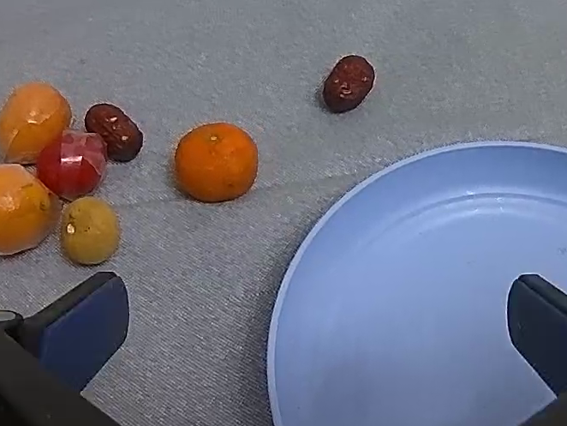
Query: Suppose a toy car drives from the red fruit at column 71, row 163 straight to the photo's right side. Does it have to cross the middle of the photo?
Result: Yes
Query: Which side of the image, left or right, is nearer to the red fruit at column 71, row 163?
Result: Left
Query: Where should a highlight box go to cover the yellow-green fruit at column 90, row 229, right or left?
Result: Left
